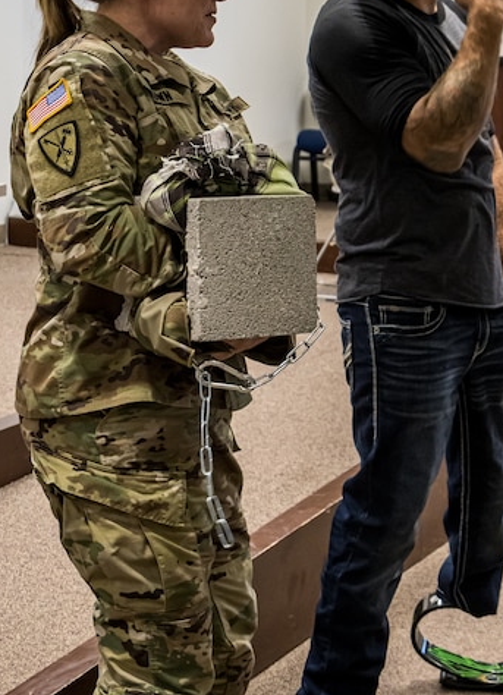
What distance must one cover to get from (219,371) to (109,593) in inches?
11.8

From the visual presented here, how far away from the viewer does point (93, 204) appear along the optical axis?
1.69m

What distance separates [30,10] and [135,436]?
596 cm

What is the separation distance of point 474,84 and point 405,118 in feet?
0.40

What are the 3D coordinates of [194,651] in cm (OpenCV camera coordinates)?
(-7, 38, 185)

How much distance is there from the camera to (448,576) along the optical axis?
8.34 feet

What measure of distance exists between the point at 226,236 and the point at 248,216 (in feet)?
0.12

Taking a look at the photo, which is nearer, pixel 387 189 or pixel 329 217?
pixel 387 189

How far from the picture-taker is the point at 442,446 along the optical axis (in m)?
2.33

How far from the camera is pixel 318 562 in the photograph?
116 inches

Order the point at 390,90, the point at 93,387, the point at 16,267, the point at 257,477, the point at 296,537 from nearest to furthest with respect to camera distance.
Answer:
the point at 93,387 < the point at 390,90 < the point at 296,537 < the point at 257,477 < the point at 16,267

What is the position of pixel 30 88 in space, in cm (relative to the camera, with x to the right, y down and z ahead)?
(-26, -30, 176)

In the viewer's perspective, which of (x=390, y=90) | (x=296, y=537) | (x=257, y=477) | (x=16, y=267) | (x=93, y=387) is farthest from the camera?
(x=16, y=267)

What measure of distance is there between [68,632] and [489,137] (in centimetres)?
126

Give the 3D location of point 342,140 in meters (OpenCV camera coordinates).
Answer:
(0.14, -0.31, 2.28)

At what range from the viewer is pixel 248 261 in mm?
1701

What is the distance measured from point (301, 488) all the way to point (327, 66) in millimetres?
1755

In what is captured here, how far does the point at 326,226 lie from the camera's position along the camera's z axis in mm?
8170

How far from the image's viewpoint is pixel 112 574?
1.81 metres

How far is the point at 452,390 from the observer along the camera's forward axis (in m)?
2.30

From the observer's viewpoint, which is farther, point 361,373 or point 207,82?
point 361,373

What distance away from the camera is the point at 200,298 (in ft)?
5.51
